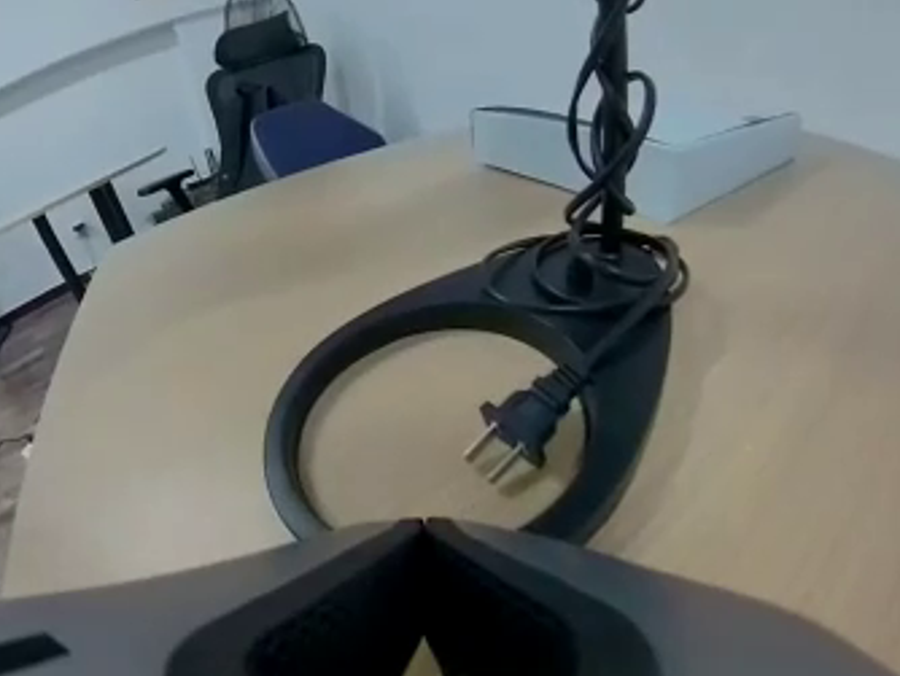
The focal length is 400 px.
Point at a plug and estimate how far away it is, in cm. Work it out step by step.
Position in the image: (529, 418)
Edges: (465, 457), (570, 408)
Size in pixels = sqrt((570 - 465)^2 + (457 - 408)^2) = 116 px
True size: about 4.2 cm
Depth = focal length * true size / size in pixels = 400 * 4.2 / 116 = 14.5 cm
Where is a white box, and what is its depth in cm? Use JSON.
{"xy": [696, 154], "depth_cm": 24.5}
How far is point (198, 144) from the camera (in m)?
2.351
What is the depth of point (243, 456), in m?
0.166
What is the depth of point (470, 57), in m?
1.139
